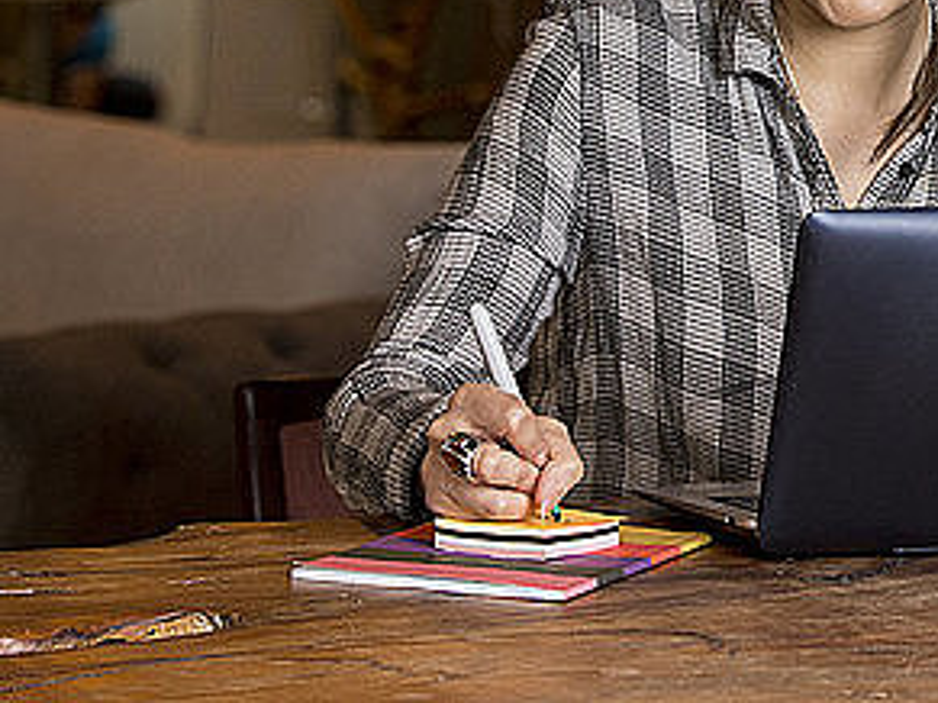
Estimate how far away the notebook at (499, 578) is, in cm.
323.7
